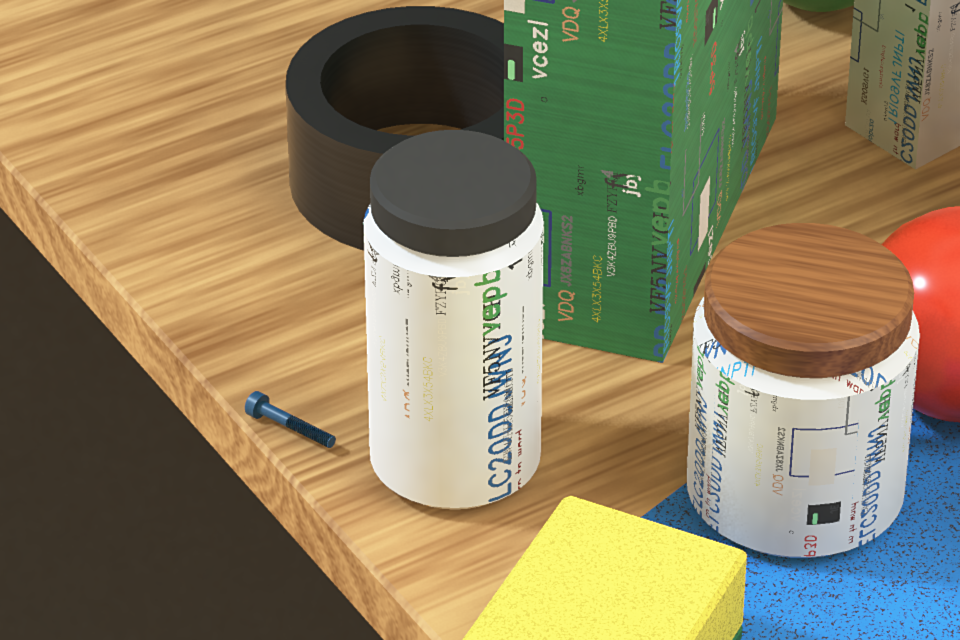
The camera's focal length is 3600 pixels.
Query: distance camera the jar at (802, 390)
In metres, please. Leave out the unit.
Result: 1.20
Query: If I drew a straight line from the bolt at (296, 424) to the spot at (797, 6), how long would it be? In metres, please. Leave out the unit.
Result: 0.33
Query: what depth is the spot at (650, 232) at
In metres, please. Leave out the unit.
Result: 1.30
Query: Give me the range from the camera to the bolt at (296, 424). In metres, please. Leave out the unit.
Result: 1.30
